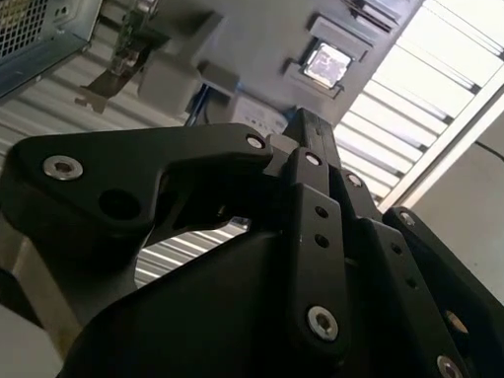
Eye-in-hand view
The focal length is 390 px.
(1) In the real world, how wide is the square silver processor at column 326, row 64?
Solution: approximately 3 cm
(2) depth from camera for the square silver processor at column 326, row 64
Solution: approximately 34 cm
